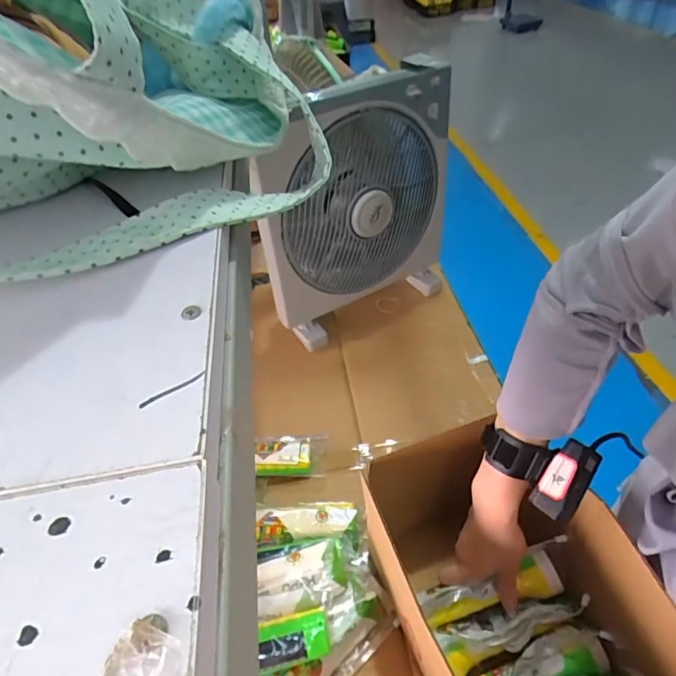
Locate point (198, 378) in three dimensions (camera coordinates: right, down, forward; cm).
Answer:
(-4.6, 1.3, 15.8)

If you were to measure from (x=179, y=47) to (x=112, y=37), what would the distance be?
0.419 feet

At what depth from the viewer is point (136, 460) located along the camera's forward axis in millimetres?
137

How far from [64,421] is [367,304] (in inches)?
32.70

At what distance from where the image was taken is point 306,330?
0.914 m

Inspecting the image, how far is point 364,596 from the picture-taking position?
547mm

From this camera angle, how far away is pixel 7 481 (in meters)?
0.136

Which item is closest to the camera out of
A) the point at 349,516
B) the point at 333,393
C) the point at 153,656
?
the point at 153,656

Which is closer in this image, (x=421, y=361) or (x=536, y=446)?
(x=536, y=446)

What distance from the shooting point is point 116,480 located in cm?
13.3

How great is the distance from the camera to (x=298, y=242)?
81.9 centimetres

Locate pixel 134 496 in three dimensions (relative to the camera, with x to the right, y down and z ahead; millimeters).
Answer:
(-55, 43, 129)

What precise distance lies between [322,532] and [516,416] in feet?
1.039

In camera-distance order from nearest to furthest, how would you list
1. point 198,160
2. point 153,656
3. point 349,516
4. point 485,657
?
point 153,656, point 198,160, point 485,657, point 349,516

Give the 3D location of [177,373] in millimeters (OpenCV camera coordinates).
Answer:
(-54, 12, 160)

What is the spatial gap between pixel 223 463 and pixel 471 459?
1.509 feet

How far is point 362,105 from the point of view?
0.722m

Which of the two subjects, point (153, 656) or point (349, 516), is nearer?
point (153, 656)

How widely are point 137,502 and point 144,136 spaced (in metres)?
0.156

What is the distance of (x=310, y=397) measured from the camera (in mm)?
823

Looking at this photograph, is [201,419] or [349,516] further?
[349,516]

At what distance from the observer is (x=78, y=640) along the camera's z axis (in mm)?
105

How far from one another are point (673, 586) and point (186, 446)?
427 millimetres
